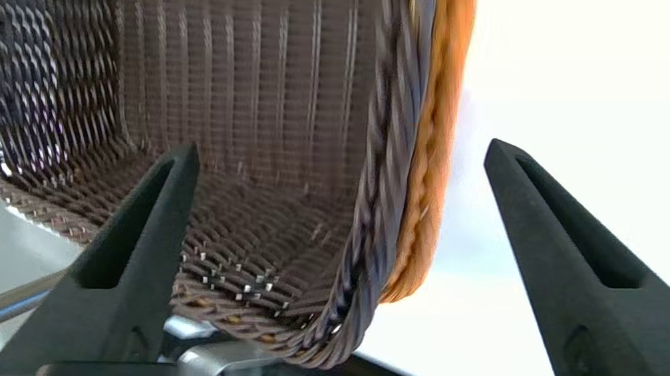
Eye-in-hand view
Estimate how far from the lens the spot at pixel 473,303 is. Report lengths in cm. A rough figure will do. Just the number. 29
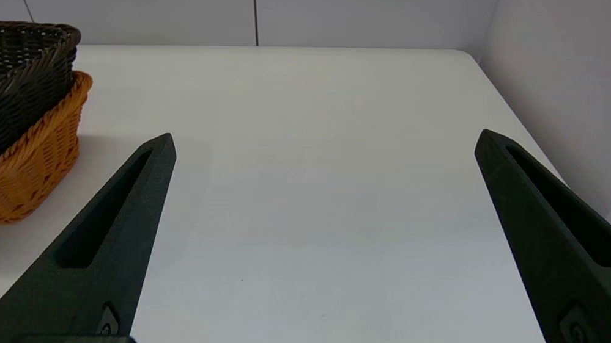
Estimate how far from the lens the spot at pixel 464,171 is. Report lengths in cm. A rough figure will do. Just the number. 43
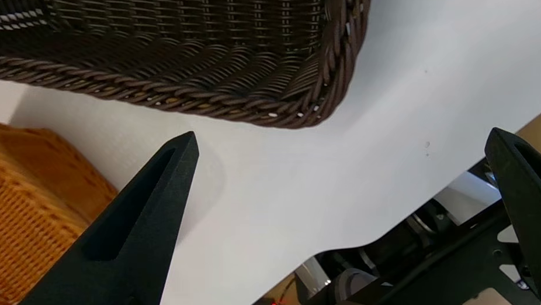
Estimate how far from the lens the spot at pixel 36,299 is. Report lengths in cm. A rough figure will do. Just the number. 7
